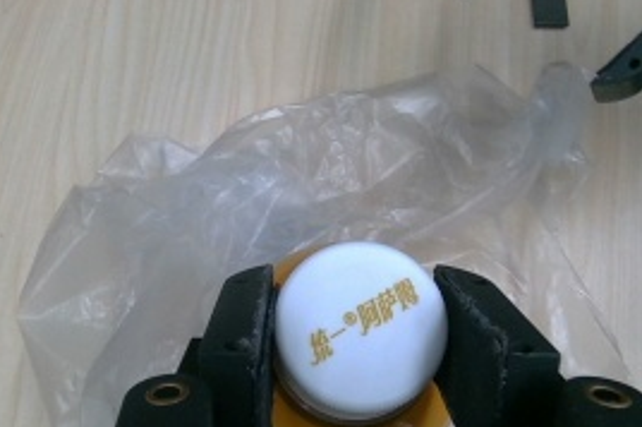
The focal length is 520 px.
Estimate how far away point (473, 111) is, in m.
0.268
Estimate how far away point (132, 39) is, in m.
0.326
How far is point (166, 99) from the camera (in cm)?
31.4
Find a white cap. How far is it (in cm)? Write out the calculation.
Pixel: (360, 329)
Edges: (361, 243), (361, 421)
Size in pixels = 421 - 243 = 178 px
Physical size: about 3.2 cm
Distance from the camera = focal length * physical size / size in pixels = 520 * 3.2 / 178 = 9.3 cm
